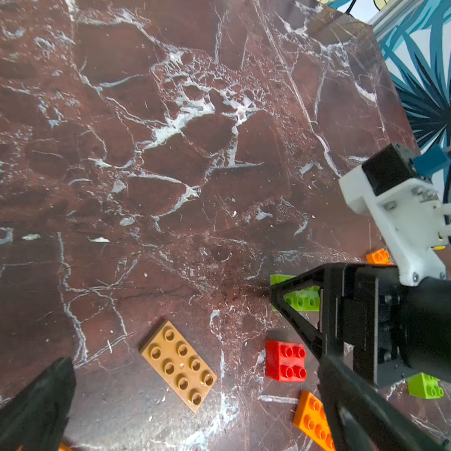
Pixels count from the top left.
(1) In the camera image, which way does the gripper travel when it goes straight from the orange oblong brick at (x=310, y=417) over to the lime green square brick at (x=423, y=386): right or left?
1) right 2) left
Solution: 1
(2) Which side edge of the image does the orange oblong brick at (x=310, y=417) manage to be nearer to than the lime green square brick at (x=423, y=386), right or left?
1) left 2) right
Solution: 1
